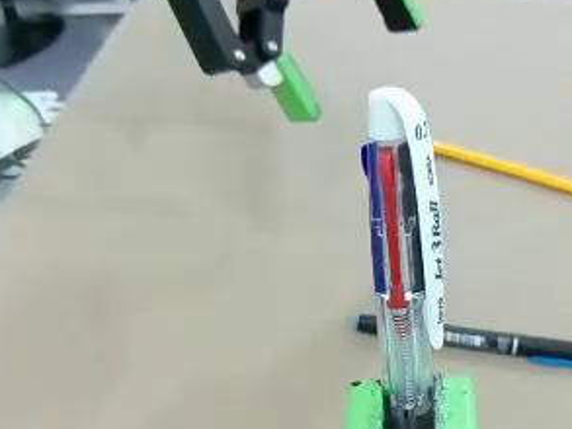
From where the picture was taken, pixel x=414, y=10 is about 15.3 inches away.
Of pixel x=180, y=207 and pixel x=182, y=316, the one nearer the lens is pixel x=182, y=316.
The pencil @ x=530, y=176 has a depth from the camera of 17.6 inches.
